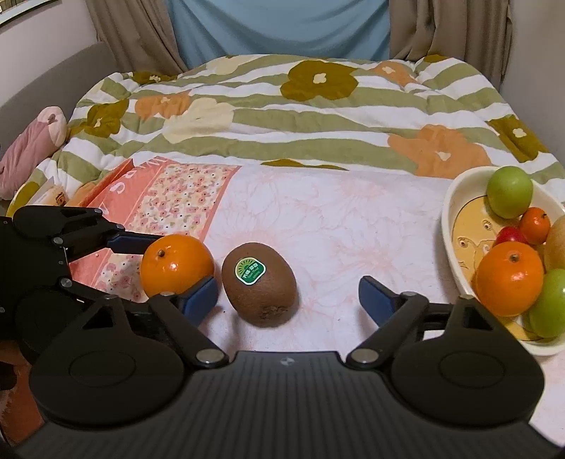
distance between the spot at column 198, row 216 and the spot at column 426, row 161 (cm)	51
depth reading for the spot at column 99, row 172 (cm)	70
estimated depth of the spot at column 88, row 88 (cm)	92
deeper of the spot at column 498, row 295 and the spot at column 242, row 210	spot at column 242, row 210
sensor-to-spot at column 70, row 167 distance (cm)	64
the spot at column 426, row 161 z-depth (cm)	54
